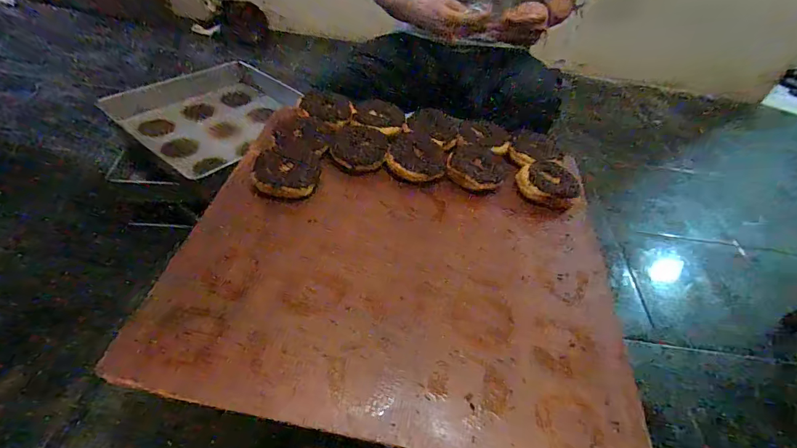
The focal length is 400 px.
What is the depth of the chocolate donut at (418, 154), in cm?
67.9
